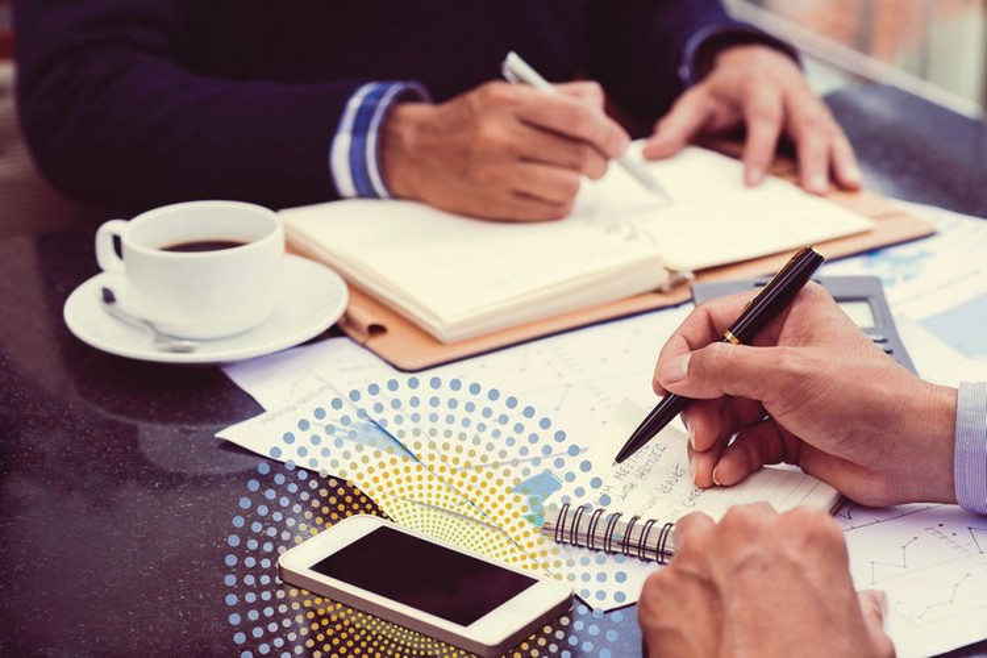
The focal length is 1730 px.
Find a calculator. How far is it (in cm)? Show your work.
Pixel: (845, 295)
Edges: (692, 284), (892, 319)
Size in pixels = sqrt((892 - 692)^2 + (319 - 284)^2) = 203 px
Real size: about 11.0 cm
Distance from the camera = focal length * real size / size in pixels = 1730 * 11.0 / 203 = 93.7 cm
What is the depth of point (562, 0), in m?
1.36
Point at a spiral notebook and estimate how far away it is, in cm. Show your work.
Pixel: (659, 494)
Edges: (546, 502), (831, 486)
Size in pixels = sqrt((831 - 546)^2 + (502 - 486)^2) = 285 px
Real size: about 13.1 cm
Distance from the camera = focal length * real size / size in pixels = 1730 * 13.1 / 285 = 79.5 cm
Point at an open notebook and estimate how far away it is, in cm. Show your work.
Pixel: (559, 253)
Edges: (302, 253), (870, 221)
Size in pixels = sqrt((870 - 302)^2 + (253 - 221)^2) = 569 px
Real size: about 34.2 cm
Distance from the camera = focal length * real size / size in pixels = 1730 * 34.2 / 569 = 104.0 cm
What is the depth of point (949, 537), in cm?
77.8
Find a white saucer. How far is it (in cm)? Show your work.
Pixel: (273, 334)
Edges: (70, 329), (344, 308)
Size in pixels = sqrt((344 - 70)^2 + (329 - 308)^2) = 275 px
Real size: about 15.2 cm
Distance from the camera = focal length * real size / size in pixels = 1730 * 15.2 / 275 = 95.6 cm
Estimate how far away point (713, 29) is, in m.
1.31
